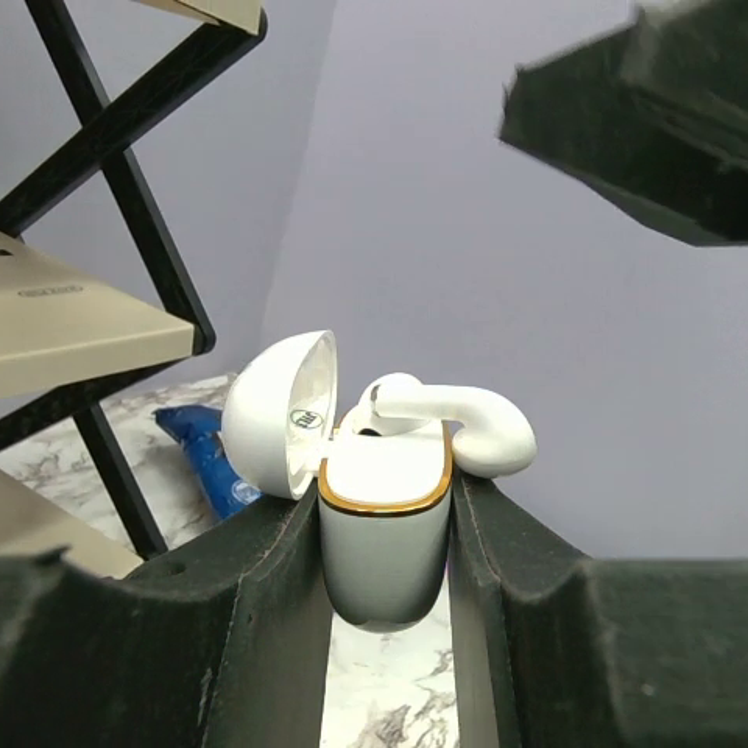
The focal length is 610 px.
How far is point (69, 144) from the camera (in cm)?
42.7
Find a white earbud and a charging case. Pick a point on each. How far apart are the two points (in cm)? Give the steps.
White earbud: pixel (496, 440), depth ≈ 10.8 cm
Charging case: pixel (385, 486), depth ≈ 9.8 cm
Gap across the image ≈ 2.0 cm
Depth gap = 10.8 − 9.8 = 1.0 cm
Distance = √(gap across the image² + depth gap²) = √(2.0² + 1.0²) = 2.2 cm
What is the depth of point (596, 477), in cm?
72.0
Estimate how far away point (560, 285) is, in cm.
70.2
